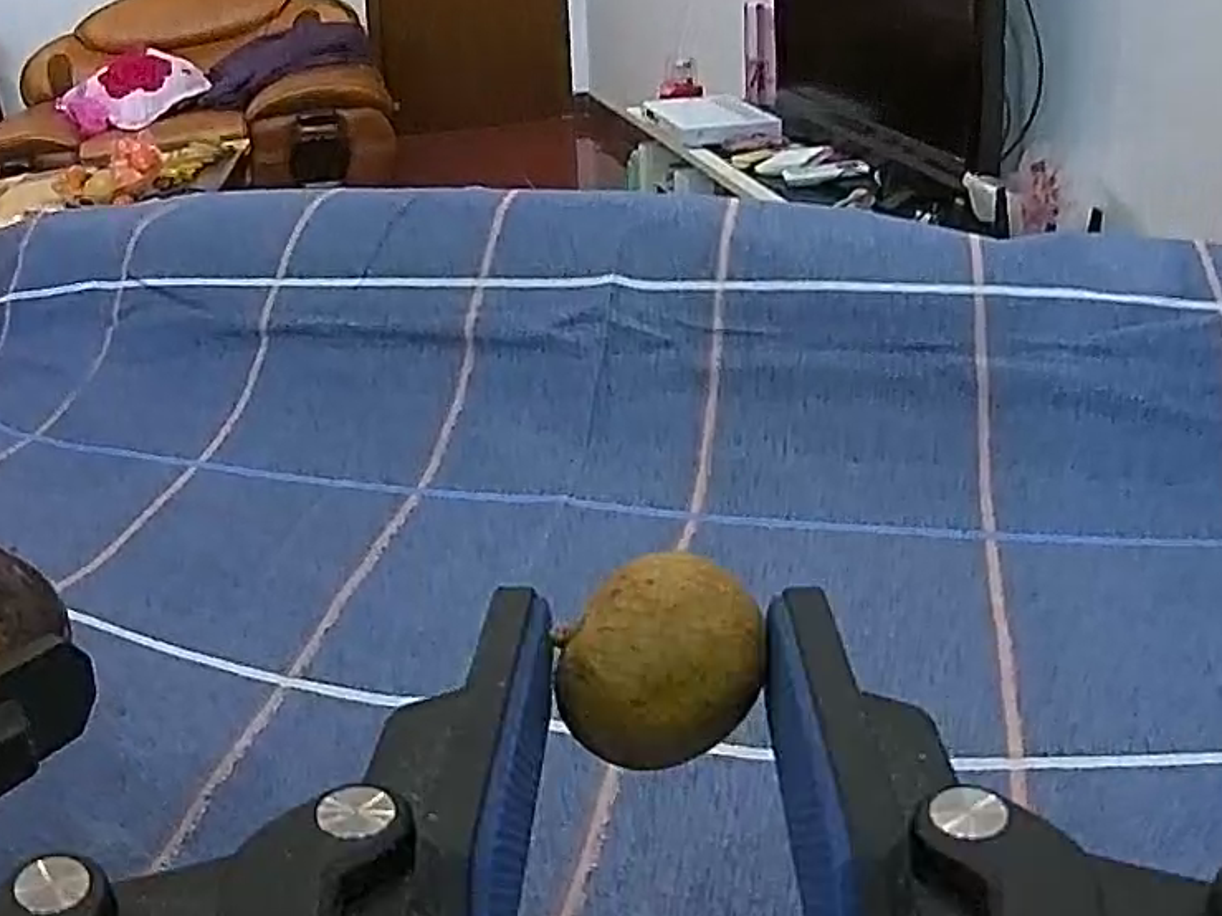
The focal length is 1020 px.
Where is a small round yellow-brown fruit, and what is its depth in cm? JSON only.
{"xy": [658, 660], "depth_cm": 11.0}
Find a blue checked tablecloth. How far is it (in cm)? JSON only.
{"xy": [968, 440], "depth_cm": 31.4}
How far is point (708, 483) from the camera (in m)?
0.31
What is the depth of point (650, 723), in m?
0.11
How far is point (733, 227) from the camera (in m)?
0.36
